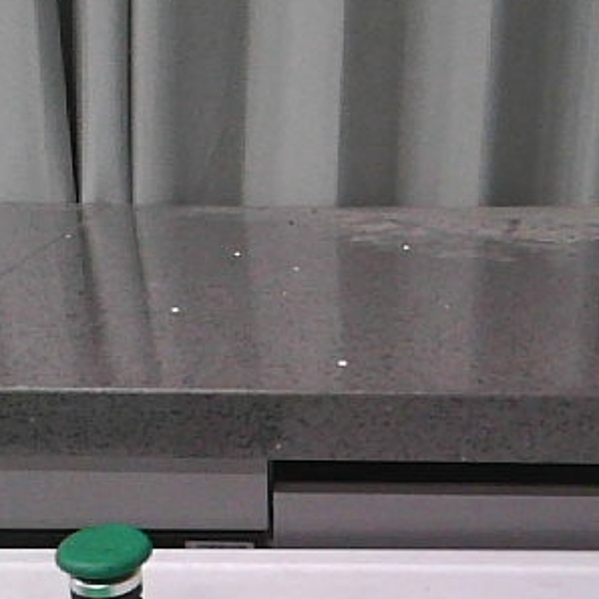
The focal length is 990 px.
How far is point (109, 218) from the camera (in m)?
1.00
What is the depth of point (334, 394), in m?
0.52
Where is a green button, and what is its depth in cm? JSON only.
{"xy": [103, 553], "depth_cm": 39.9}
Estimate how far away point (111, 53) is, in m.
1.04
